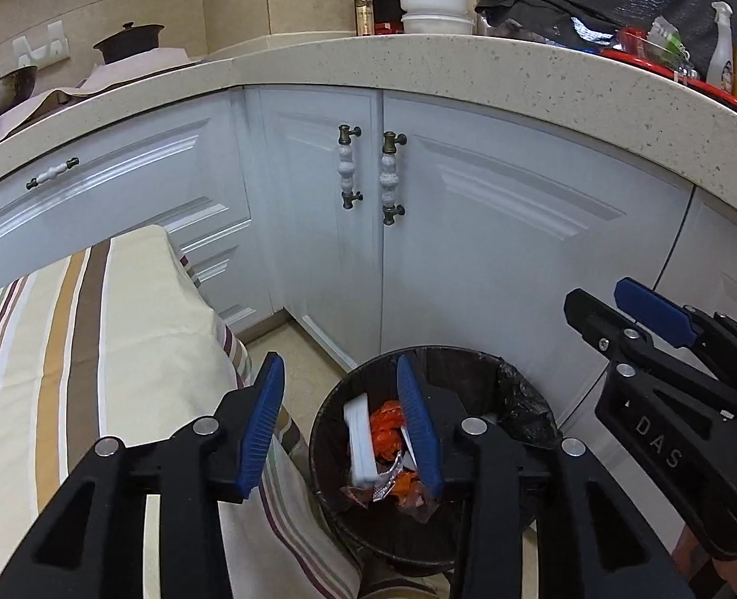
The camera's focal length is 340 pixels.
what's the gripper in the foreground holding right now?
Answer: it doesn't seem to be holding anything.
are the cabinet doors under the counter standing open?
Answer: no, they're shut
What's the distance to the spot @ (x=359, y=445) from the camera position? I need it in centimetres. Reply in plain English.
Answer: The spot @ (x=359, y=445) has a depth from the camera of 38.2 cm.
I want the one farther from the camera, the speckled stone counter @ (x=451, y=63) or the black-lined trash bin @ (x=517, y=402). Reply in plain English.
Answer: Ranking the speckled stone counter @ (x=451, y=63) and the black-lined trash bin @ (x=517, y=402) by depth, the farther comes out as the black-lined trash bin.
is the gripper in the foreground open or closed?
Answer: it's open, with a wide gap between its blue-padded fingers.
